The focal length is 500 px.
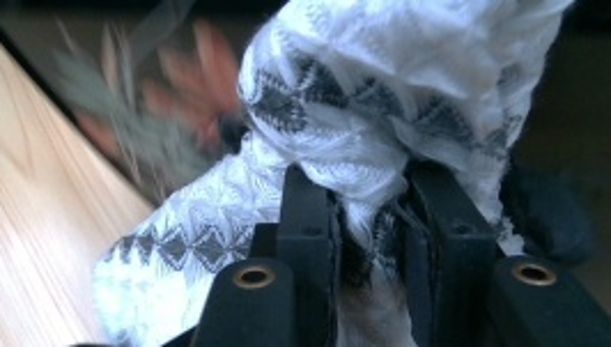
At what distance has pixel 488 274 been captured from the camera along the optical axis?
7.2 cm

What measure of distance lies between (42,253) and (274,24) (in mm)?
152

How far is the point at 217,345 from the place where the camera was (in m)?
0.056

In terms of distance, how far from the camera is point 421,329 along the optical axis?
0.080 metres

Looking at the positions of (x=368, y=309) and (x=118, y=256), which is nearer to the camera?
(x=368, y=309)

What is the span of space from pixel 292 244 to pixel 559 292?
3.6 cm

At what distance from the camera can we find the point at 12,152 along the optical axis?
0.202 meters

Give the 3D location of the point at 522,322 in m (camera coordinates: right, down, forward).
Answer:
(0.026, 0.018, 0.058)

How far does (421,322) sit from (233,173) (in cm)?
4.6

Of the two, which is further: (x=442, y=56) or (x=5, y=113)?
(x=5, y=113)

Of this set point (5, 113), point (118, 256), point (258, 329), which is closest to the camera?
point (258, 329)

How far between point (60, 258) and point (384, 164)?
145 mm

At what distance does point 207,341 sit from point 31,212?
0.537ft

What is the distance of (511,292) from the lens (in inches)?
2.48

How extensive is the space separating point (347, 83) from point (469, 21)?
0.021 meters

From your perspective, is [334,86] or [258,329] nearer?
[258,329]

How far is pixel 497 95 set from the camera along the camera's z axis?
0.245 ft

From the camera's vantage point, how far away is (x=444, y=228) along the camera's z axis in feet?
0.240

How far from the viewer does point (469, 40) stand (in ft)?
0.216

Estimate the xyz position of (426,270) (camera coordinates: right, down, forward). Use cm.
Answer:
(1.9, 1.5, 7.8)

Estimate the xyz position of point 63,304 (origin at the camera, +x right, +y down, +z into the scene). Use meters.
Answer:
(-0.084, 0.045, 0.177)

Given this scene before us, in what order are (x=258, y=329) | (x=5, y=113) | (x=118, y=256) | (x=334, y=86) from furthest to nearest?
(x=5, y=113)
(x=118, y=256)
(x=334, y=86)
(x=258, y=329)

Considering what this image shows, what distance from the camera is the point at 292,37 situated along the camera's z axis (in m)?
0.074
